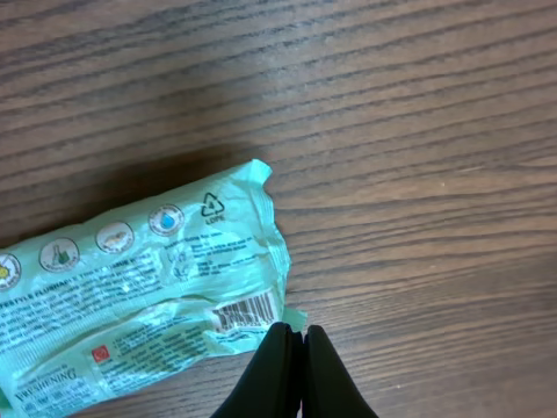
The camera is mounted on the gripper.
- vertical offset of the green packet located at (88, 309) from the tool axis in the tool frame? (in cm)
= 2.3 down
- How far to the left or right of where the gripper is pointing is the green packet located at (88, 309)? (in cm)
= 7.7 to the left
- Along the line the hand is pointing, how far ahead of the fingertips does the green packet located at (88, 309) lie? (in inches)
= 1.5
